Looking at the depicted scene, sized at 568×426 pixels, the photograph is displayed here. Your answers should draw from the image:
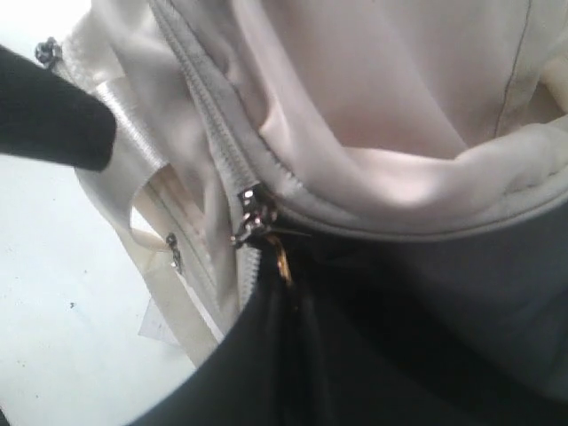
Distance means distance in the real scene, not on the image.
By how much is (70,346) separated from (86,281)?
0.149 feet

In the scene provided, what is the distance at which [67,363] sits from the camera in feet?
1.021

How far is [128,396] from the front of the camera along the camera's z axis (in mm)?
298

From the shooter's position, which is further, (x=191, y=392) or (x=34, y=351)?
(x=34, y=351)

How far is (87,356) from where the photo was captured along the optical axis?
0.310m

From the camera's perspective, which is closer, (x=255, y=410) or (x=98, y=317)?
(x=255, y=410)

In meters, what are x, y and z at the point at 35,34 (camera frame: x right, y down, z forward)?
(-0.217, -0.141, 0.386)

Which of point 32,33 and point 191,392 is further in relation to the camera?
point 32,33

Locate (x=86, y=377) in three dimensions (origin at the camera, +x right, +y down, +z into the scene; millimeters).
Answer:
(-136, 127, 306)

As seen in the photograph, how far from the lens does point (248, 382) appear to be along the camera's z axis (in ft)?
0.233

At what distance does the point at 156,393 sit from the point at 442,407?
277 millimetres

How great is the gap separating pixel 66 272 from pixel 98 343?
0.194ft

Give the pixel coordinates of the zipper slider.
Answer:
[250,214]

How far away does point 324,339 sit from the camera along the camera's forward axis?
84mm

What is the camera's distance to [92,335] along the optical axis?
1.027ft

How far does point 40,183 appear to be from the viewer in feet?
1.148

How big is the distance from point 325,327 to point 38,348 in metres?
0.305

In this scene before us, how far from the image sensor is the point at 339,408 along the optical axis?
0.062m
